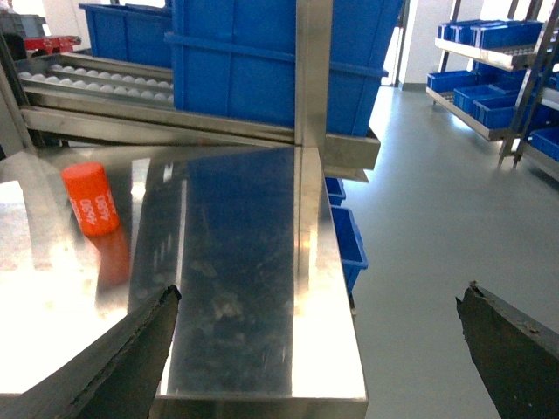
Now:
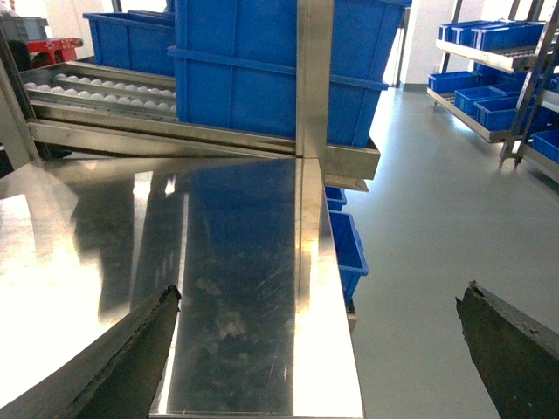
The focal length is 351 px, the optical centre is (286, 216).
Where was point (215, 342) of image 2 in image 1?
[210, 323]
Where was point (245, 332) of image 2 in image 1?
[242, 313]
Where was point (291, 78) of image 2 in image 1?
[290, 66]
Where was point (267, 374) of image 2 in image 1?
[265, 354]
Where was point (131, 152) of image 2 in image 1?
[127, 140]
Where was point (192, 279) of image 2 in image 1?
[188, 261]
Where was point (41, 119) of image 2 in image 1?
[35, 106]
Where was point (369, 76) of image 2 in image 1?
[369, 63]
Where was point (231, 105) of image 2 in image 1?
[228, 93]
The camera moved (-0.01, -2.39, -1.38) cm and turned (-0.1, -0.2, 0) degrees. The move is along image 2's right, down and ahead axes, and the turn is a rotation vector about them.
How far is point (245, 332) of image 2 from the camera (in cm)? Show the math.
Match in image 1: (242, 313)
Lens distortion: small
Corrected for the turn = (242, 313) rotated by (0.1, 0.2, 0) degrees = (243, 312)
Parallax in y = 312 - 332 = -20 px
Pixels from centre = 312 - 216 = 96 px
Depth = (focal length * move down - pixels from centre * move ahead) / parallax = (351 * (-2.39) - 96 * (-1.38)) / (-20) = (-838.89 - (-132.48)) / (-20) = -706.41 / (-20) = 35.3 cm
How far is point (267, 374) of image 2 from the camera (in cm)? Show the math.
Match in image 1: (265, 354)
Lens distortion: small
Corrected for the turn = (265, 354) rotated by (0.1, 0.2, 0) degrees = (266, 353)
Parallax in y = 353 - 374 = -21 px
Pixels from centre = 353 - 216 = 137 px
Depth = (focal length * move down - pixels from centre * move ahead) / parallax = (351 * (-2.39) - 137 * (-1.38)) / (-21) = (-838.89 - (-189.06)) / (-21) = -649.83 / (-21) = 30.9 cm
